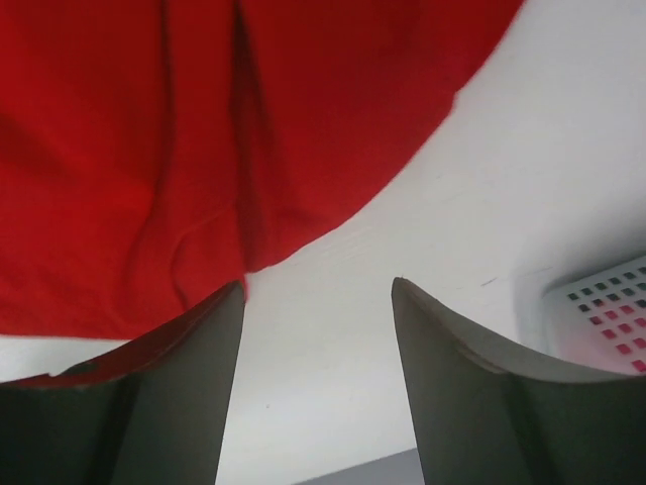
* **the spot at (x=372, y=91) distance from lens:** 18 centimeters
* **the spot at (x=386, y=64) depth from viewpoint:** 17 centimeters
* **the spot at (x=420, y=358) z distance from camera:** 11 centimeters
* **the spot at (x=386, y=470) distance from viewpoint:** 50 centimeters
